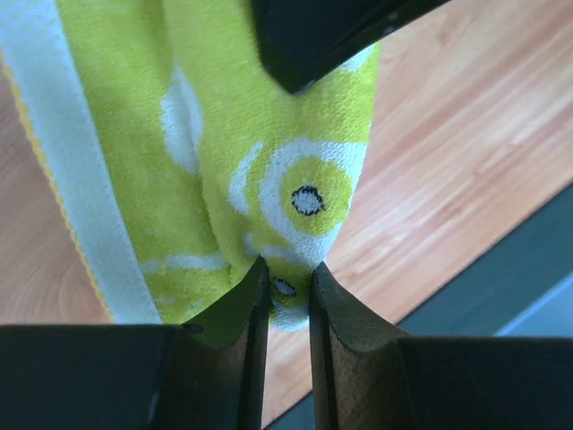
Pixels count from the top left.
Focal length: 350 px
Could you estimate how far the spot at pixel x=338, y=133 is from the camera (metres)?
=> Approx. 0.096 meters
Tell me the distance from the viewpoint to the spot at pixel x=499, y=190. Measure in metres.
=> Approx. 0.217 meters
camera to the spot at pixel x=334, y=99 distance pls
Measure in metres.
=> Approx. 0.092 meters
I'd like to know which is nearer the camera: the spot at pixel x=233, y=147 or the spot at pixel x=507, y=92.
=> The spot at pixel x=233, y=147
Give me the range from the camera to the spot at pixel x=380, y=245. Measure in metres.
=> Approx. 0.201 meters
